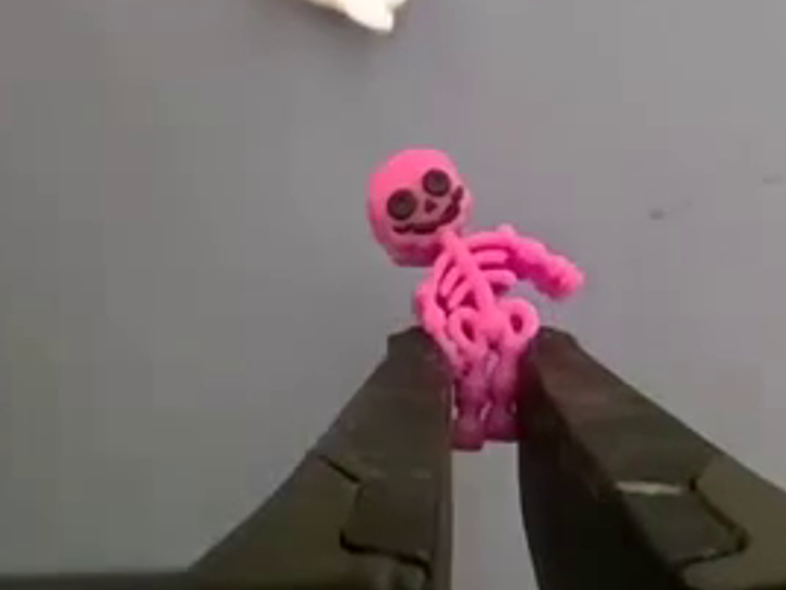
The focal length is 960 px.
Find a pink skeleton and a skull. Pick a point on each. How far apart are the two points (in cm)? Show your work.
Pink skeleton: at (482, 321), depth: about 10.6 cm
Skull: at (417, 186), depth: about 11.3 cm
Offset across the image: about 1.7 cm
Depth offset = 11.3 - 10.6 = 0.7 cm
Total distance = sqrt(offset across the image^2 + depth offset^2) = sqrt(1.7^2 + 0.7^2) = 1.8 cm
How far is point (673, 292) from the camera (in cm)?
15.7
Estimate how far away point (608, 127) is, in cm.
16.5
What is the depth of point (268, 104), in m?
0.156
